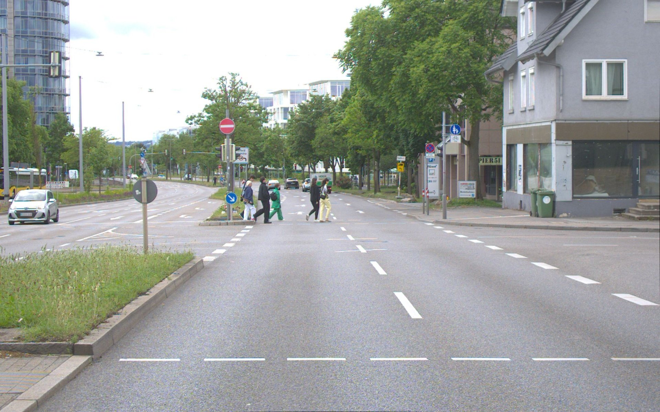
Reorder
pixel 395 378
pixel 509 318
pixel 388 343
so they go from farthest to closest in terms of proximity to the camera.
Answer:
pixel 509 318
pixel 388 343
pixel 395 378

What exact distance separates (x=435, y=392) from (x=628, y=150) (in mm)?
43659

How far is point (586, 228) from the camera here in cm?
3713

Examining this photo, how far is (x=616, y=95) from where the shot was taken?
43639 millimetres

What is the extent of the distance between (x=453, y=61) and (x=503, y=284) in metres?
40.8

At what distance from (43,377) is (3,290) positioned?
442 centimetres

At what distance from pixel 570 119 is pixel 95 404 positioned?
122ft

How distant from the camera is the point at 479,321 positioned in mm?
13017

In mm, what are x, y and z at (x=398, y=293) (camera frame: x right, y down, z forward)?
(968, 1250, 16090)

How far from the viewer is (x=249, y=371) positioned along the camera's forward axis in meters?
9.55

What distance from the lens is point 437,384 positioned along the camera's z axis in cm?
908

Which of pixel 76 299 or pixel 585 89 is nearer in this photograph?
pixel 76 299

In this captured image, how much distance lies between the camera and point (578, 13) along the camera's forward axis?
151 ft

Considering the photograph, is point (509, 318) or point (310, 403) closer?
point (310, 403)

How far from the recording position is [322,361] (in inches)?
394

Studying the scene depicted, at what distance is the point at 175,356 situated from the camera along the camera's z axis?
1026 centimetres

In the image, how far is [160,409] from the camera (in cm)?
798

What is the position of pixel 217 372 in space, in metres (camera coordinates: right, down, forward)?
(-0.90, 1.37, 9.54)

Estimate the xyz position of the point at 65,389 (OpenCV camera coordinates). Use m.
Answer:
(-1.88, 1.34, 8.45)

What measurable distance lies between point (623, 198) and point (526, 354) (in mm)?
34386

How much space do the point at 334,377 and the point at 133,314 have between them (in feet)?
10.7

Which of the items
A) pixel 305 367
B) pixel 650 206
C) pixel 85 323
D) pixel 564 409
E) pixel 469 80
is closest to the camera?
pixel 564 409

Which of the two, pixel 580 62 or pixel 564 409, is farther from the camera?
pixel 580 62
